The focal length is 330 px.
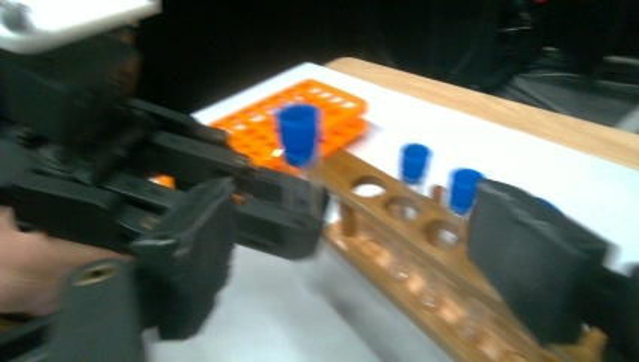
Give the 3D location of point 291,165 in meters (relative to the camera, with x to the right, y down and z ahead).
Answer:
(-0.010, -0.006, 0.126)

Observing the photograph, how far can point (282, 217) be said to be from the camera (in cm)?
13.4

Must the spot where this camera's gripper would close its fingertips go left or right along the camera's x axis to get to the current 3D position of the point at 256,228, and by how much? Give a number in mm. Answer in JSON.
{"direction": "left", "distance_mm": 34}

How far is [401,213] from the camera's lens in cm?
20.0

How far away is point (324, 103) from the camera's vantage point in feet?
1.33

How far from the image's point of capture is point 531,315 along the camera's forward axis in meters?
0.07

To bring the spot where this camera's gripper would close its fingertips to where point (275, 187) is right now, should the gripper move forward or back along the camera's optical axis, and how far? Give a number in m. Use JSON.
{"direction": "forward", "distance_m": 0.043}

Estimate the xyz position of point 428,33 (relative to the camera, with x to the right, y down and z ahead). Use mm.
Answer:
(523, -698, 1553)

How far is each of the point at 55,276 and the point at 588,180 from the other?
406 mm

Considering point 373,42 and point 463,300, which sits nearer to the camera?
point 463,300

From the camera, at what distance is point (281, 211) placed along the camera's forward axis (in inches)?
5.35

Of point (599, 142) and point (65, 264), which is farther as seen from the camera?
point (599, 142)

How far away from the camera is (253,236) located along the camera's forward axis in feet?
0.45

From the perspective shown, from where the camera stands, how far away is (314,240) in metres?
0.14

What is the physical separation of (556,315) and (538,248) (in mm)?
14

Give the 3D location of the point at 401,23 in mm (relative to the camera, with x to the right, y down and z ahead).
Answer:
(411, -781, 1620)

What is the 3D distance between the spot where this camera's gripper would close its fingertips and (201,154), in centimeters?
8.2

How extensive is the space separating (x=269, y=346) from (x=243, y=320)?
3.1 centimetres

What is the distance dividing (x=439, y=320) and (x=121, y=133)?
0.21 metres

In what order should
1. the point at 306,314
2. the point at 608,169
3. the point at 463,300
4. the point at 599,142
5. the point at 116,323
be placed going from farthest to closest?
1. the point at 599,142
2. the point at 608,169
3. the point at 306,314
4. the point at 463,300
5. the point at 116,323

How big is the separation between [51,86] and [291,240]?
0.10 metres

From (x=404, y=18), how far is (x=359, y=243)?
5.303ft

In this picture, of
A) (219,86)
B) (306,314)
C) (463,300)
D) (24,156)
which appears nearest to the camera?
(24,156)

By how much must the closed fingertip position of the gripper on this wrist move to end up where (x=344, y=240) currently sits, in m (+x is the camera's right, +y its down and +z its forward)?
(0.013, 0.044, 0.166)

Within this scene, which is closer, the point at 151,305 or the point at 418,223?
the point at 151,305

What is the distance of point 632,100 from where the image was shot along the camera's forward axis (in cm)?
144.8

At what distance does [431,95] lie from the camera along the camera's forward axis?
510 mm
